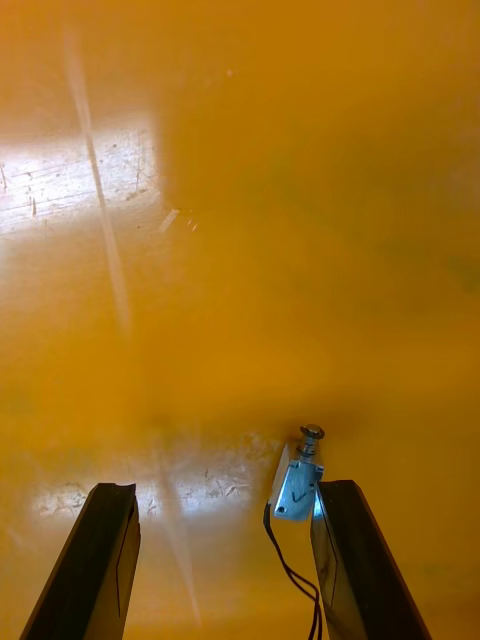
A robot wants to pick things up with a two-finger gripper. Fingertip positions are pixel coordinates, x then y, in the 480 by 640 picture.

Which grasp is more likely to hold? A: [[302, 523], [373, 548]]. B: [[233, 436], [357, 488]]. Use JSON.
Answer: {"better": "B", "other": "misses"}

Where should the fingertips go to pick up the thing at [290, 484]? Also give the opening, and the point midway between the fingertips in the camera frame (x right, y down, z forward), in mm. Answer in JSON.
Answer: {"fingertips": [[246, 444], [344, 479]], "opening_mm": 33, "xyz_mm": [20, 46, 120]}

